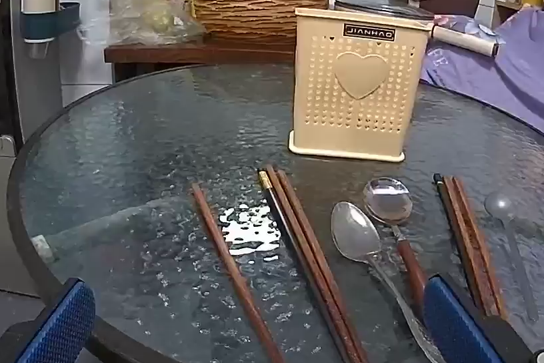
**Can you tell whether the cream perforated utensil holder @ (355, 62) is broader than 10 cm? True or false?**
true

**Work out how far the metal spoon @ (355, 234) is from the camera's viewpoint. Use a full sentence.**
The camera sees the metal spoon @ (355, 234) at a depth of 30.1 cm.

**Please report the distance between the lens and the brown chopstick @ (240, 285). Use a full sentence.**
Measured from the camera, the brown chopstick @ (240, 285) is 26.4 cm away.

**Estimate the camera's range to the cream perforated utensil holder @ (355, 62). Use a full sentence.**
Relative to the camera, the cream perforated utensil holder @ (355, 62) sits at a depth of 40.5 cm.

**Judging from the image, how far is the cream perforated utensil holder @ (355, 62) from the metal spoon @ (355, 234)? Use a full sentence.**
The direct distance between the cream perforated utensil holder @ (355, 62) and the metal spoon @ (355, 234) works out to 19.0 cm.

